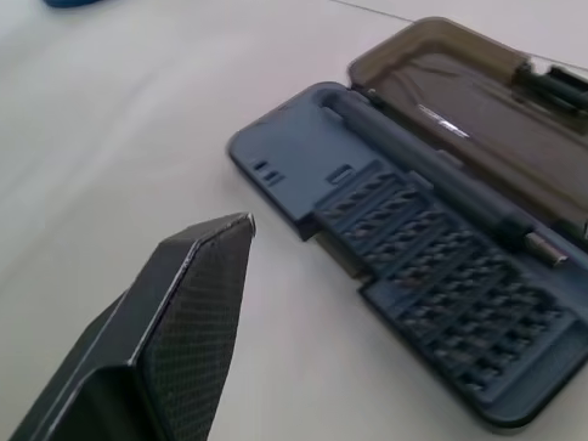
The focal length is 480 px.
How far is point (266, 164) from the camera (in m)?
0.261
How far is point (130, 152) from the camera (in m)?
0.313
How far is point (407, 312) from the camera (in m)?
0.193
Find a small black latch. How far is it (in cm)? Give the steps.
Pixel: (563, 90)
Edge pixels: (550, 104), (563, 69)
Apparent span = √((563 − 550)² + (104 − 69)²) = 37 px
True span ≈ 2.1 cm
Distance from the camera = focal length × true span ÷ apparent span = 480 × 2.1 ÷ 37 = 27.2 cm
